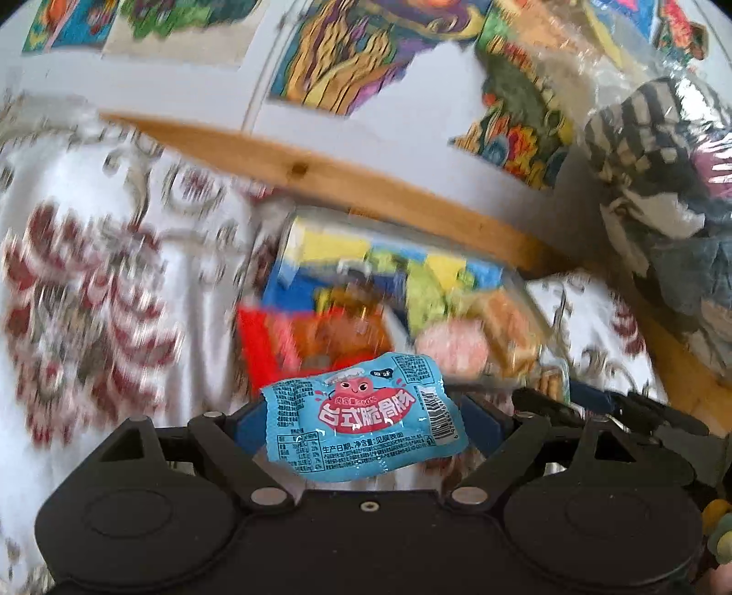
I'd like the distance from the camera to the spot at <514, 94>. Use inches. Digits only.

17.9

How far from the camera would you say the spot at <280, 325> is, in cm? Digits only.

25.5

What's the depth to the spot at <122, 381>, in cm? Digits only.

17.7

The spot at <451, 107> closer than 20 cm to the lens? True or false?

false

